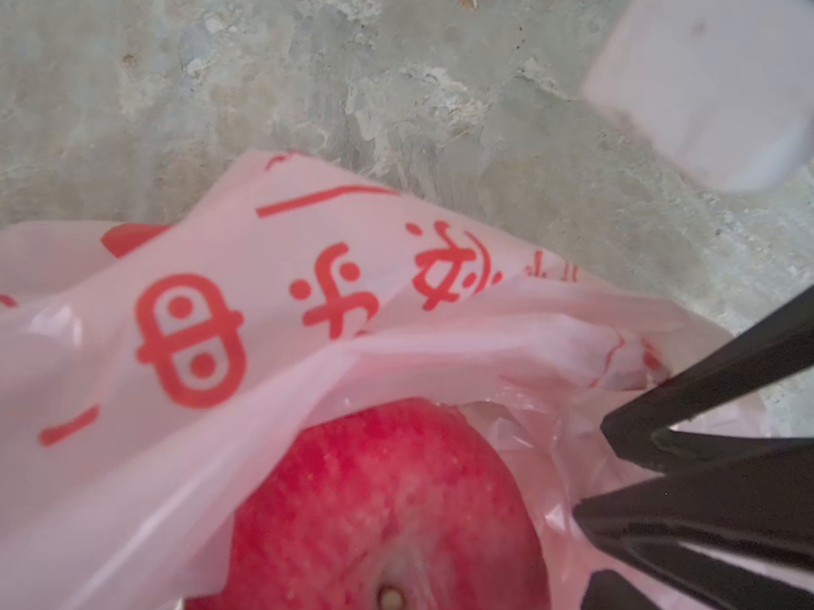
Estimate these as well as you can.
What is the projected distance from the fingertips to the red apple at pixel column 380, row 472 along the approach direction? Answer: 0.8 cm.
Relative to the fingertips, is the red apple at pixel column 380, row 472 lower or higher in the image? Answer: Higher.
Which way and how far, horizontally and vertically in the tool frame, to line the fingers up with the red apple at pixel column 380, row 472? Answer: Right: 0.3 cm and up: 2.0 cm.
